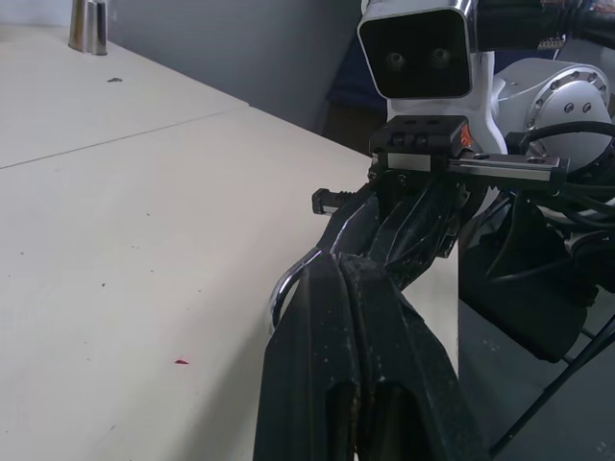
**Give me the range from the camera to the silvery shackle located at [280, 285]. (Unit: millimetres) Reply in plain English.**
Depth: 119 millimetres.

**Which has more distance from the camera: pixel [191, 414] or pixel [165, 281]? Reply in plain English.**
Pixel [165, 281], I'd say.

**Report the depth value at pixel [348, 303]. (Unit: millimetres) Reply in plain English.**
Its depth is about 72 millimetres.

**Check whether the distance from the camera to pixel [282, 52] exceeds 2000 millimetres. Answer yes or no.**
No

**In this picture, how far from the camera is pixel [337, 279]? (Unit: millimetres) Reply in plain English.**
Roughly 79 millimetres from the viewpoint.

